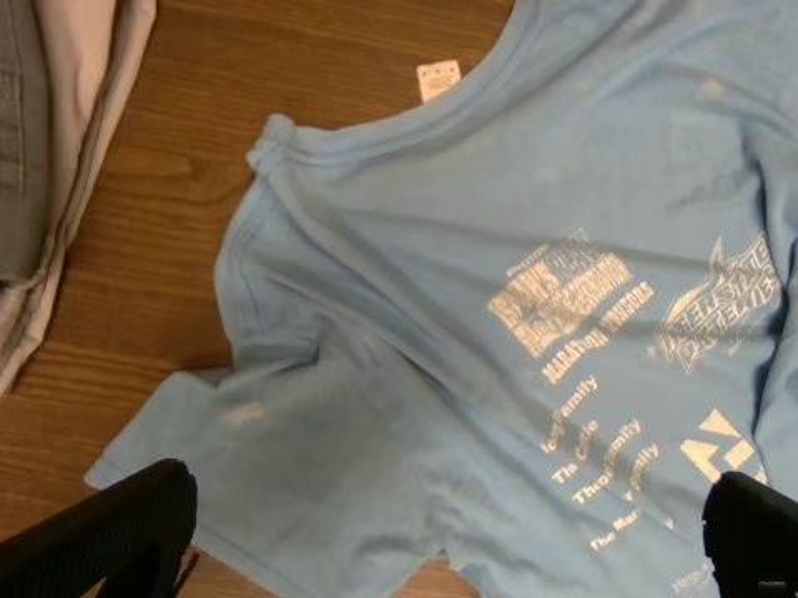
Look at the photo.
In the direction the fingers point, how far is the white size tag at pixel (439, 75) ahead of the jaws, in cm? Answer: approx. 29.1 cm
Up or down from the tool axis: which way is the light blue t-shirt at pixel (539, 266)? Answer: down
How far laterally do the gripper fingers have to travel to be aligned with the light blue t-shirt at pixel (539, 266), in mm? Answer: right by 54 mm
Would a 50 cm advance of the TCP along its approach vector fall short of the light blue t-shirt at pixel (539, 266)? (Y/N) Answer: N
